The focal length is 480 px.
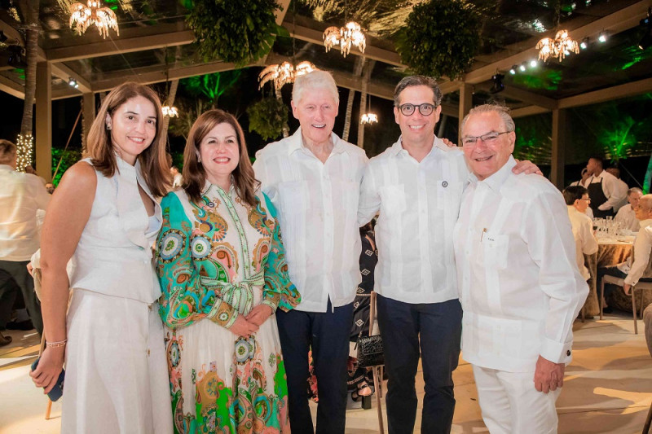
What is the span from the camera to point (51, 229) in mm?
1748

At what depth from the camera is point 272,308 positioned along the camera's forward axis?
222 cm

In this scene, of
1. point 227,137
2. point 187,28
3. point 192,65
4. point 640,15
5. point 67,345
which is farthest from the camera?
point 192,65

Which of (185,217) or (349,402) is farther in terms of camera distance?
(349,402)

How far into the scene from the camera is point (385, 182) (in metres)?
2.54

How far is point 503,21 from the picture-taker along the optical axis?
7961mm

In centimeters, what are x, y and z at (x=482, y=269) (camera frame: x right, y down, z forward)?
(67, 22, 204)

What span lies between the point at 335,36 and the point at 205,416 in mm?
6920

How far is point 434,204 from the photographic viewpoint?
2.47 metres

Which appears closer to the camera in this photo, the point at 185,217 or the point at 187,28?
the point at 185,217

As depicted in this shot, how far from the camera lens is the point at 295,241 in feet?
8.03

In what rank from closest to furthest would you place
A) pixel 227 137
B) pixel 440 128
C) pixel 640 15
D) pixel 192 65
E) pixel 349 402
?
pixel 227 137, pixel 349 402, pixel 640 15, pixel 192 65, pixel 440 128

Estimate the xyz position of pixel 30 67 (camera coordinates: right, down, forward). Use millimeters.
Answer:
(-4260, -2150, 6895)

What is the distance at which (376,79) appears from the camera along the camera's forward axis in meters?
13.0

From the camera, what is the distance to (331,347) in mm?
2451

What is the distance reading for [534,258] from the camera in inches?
76.2

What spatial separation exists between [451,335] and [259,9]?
402 centimetres

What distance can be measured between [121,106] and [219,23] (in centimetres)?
336

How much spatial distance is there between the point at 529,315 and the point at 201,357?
1.38 metres

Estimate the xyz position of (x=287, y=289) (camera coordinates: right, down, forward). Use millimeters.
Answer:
(-187, 350, 2305)

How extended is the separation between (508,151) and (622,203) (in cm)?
838

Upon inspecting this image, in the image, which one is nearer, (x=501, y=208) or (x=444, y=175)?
(x=501, y=208)

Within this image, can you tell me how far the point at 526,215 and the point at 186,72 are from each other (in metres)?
11.5
